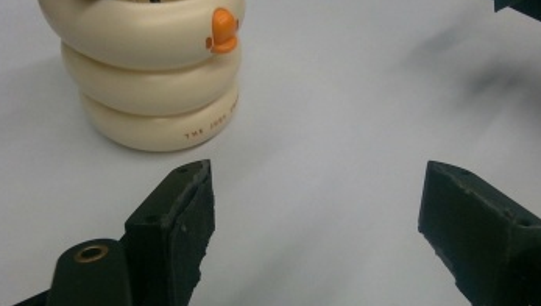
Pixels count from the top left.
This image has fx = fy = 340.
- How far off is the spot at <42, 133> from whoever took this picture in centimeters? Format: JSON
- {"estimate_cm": 22.5}
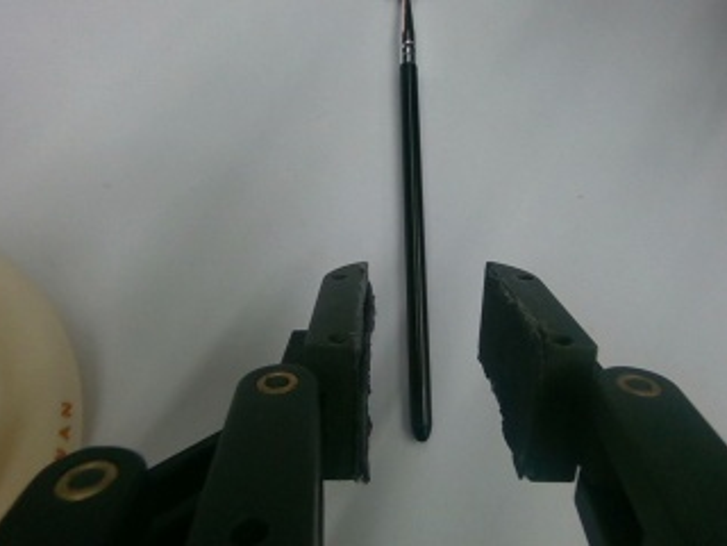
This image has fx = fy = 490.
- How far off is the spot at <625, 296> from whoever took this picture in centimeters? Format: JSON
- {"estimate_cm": 15.0}
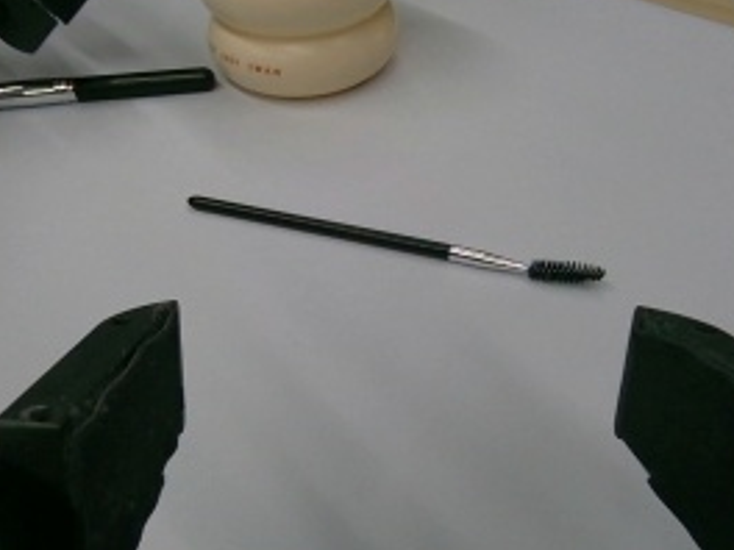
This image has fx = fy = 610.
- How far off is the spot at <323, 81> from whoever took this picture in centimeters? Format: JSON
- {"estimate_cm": 30.4}
